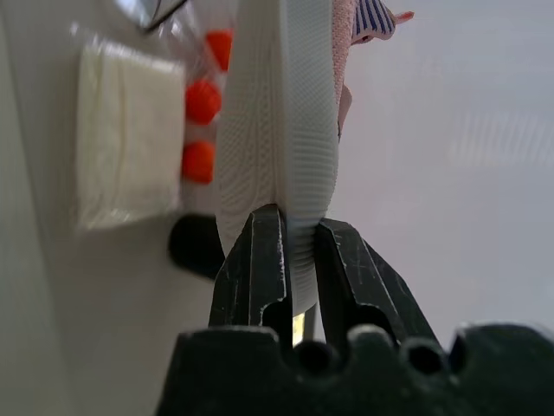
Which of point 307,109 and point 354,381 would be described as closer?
point 354,381

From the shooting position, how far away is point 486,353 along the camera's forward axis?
52 millimetres

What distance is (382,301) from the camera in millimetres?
63

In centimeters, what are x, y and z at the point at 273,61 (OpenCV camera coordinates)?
(0.0, -3.9, 9.2)

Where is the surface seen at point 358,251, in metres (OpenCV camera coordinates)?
(0.019, 0.010, 0.074)

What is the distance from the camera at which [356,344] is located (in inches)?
2.34

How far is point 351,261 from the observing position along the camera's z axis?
0.235 feet

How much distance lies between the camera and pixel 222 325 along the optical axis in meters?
0.06

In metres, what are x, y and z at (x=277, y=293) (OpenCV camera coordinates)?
(0.001, 0.016, 0.062)

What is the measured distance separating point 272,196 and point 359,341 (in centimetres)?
4.7

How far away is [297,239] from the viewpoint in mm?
90

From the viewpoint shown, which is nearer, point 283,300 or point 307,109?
point 283,300

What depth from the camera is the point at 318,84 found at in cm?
9.3

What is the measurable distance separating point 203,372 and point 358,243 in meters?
0.04

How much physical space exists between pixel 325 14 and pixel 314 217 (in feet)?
0.19

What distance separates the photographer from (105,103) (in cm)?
24.0

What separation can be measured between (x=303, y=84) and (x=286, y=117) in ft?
0.04

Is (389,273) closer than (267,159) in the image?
Yes

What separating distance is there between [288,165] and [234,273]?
34mm

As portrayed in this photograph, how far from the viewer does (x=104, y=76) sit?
0.777 ft
